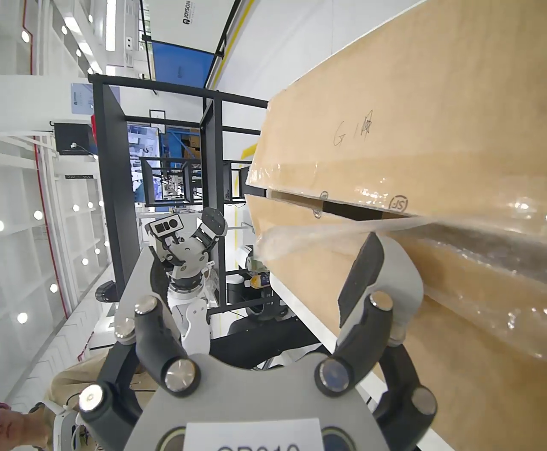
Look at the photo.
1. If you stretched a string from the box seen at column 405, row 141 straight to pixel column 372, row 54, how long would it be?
6.9 cm
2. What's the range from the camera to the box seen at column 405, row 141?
11.1 cm
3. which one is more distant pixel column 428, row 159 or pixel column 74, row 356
pixel column 74, row 356
